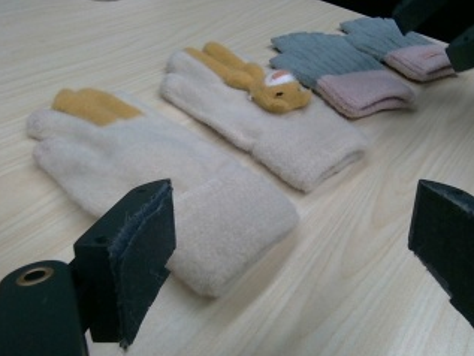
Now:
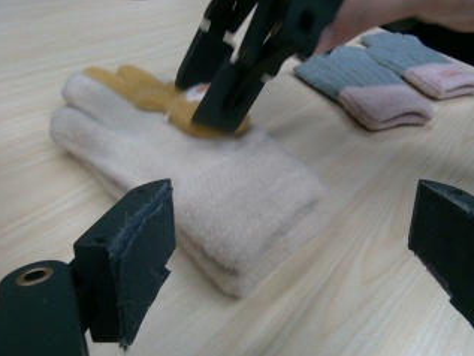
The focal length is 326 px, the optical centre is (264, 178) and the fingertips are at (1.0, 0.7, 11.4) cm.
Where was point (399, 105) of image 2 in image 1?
[379, 90]
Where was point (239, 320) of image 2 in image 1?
[214, 323]
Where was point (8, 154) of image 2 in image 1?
out of view
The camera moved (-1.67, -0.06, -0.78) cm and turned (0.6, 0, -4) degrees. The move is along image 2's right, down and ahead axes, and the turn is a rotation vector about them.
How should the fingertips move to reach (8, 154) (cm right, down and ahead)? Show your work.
In image 1: out of view, so can't triangulate
Depth ≈ 20.6 cm
Right of the camera ≈ -16.4 cm
Down from the camera ≈ -1.5 cm
Offset = (right, down, depth) - fingertips = (-16.4, -1.5, 20.6) - (1.0, 0.7, 11.4) = (-17.4, -2.2, 9.2) cm
Between the fingers? no
